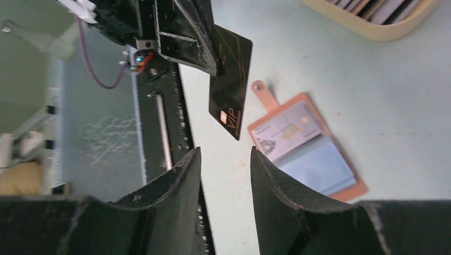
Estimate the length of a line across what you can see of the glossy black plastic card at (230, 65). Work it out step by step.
Actual size ≈ 8.2 cm
Edges: (225, 128), (233, 32)
Size in pixels = √((233 - 225)² + (128 - 32)²) = 96 px
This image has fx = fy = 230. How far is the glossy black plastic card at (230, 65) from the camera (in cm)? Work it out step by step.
Depth = focal length · actual size / size in pixels = 230 · 8.2 / 96 = 19.6 cm
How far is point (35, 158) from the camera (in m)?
0.738
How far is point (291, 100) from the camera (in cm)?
35.1
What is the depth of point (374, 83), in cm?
30.1
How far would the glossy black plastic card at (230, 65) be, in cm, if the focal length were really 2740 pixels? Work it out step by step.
Depth = focal length · actual size / size in pixels = 2740 · 8.2 / 96 = 234.0 cm
